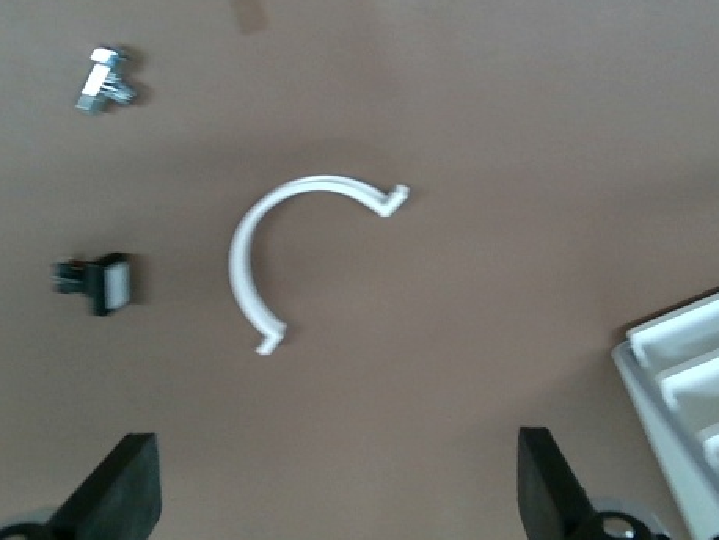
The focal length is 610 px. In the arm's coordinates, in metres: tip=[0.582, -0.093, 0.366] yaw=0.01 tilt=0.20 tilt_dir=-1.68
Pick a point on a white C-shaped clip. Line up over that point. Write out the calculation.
White C-shaped clip: at (242, 261)
Where the gripper would land: (377, 160)
Gap right in the picture ≈ -0.120 m
Gap up in the picture ≈ -0.085 m
Picture right, in the arm's axes = (cos(yaw), sin(yaw)) = (cos(0.01), sin(0.01)) = (1.000, 0.010)
Picture up, in the arm's axes = (-sin(yaw), cos(yaw)) = (-0.010, 1.000)
Move = gap right × picture right + gap up × picture up = -0.120 × (1.000, 0.010) + (-0.085) × (-0.010, 1.000) = (-0.119, -0.086) m
New position = tip + move = (0.582, -0.093) + (-0.119, -0.086) = (0.463, -0.179) m
Distance to move = √((-0.119)² + (-0.086)²) = 0.147 m
Lined up already (within 0.02 m)? 0.147 ≥ 0.02, so no
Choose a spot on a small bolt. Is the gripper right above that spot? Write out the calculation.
Small bolt: at (104, 80)
Where the gripper would land: (377, 160)
Gap right in the picture ≈ -0.222 m
Gap up in the picture ≈ 0.072 m
Picture right, in the arm's axes = (cos(yaw), sin(yaw)) = (cos(0.01), sin(0.01)) = (1.000, 0.010)
Picture up, in the arm's axes = (-sin(yaw), cos(yaw)) = (-0.010, 1.000)
Move = gap right × picture right + gap up × picture up = -0.222 × (1.000, 0.010) + 0.072 × (-0.010, 1.000) = (-0.223, 0.070) m
New position = tip + move = (0.582, -0.093) + (-0.223, 0.070) = (0.359, -0.023) m
Distance to move = √((-0.223)² + 0.070²) = 0.234 m
Lined up (within 0.02 m)? 0.234 ≥ 0.02, so no
